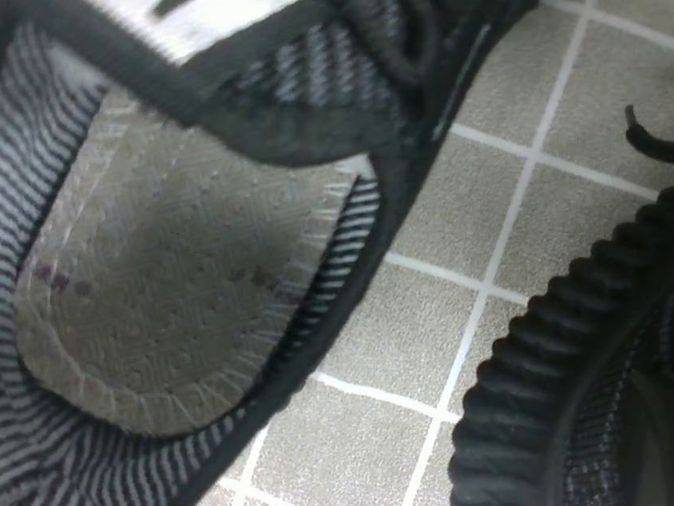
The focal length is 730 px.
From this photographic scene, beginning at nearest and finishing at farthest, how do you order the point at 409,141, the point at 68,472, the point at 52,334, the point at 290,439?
the point at 409,141 → the point at 68,472 → the point at 52,334 → the point at 290,439

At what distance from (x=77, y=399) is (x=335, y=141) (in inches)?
4.16

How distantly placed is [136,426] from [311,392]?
0.054 metres

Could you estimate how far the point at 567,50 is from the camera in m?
0.195

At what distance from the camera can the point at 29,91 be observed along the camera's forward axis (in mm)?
147

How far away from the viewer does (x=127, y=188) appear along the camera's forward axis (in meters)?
0.179

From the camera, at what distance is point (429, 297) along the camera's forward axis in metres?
0.205

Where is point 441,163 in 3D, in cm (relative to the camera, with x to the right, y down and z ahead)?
(2.9, -2.5, 20.1)

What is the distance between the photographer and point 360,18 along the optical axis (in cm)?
10.7

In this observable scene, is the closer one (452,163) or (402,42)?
(402,42)

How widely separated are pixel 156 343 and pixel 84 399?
2.0 centimetres

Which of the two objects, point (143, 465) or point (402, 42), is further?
point (143, 465)

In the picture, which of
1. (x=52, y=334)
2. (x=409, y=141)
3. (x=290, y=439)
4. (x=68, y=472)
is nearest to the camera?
(x=409, y=141)

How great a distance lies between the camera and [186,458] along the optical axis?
14.4 centimetres

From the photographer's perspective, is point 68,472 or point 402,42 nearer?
point 402,42

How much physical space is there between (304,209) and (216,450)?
0.067 meters

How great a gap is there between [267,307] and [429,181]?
0.059 m

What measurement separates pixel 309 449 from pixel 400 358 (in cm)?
3.7

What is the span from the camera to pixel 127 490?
0.144 meters

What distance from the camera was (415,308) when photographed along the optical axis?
20.6 centimetres

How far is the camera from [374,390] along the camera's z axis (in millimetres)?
209

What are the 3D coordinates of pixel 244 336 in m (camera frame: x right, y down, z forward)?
(-0.022, 0.020, 0.177)

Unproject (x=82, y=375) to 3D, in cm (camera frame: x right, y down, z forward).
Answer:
(-6.0, 2.9, 17.6)
